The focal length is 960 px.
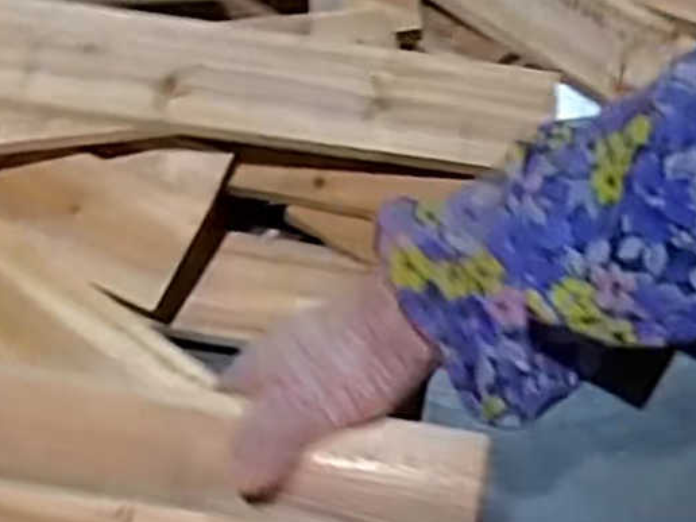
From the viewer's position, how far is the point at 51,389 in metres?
0.49

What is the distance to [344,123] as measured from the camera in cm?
61.9

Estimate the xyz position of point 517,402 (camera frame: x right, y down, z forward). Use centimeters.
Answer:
(7.7, 6.5, 45.5)

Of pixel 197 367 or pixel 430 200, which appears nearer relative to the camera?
pixel 197 367

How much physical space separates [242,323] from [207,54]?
0.584 feet

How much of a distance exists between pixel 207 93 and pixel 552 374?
0.931ft

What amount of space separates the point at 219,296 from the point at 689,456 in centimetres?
31.4

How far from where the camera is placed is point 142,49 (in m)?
0.62

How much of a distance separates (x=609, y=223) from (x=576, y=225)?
0.02m

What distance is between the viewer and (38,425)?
1.628 ft

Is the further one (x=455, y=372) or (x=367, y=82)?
(x=367, y=82)

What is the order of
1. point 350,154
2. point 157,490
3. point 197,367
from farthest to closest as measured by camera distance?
point 350,154 > point 197,367 > point 157,490

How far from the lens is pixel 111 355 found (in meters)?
0.56

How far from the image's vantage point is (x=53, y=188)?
0.61 meters

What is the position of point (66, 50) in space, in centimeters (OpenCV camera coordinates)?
(-18.1, -13.6, 60.3)

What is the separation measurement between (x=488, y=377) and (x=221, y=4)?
14.25 inches

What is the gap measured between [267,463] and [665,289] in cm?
19.2

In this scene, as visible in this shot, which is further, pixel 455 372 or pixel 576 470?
pixel 576 470

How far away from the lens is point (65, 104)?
23.44 inches

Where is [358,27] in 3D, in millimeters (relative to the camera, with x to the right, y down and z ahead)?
(6, -162, 673)

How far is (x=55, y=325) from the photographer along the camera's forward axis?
56.9cm

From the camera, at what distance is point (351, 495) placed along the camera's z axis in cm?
47.7

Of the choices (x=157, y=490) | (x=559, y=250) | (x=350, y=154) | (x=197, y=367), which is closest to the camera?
(x=559, y=250)
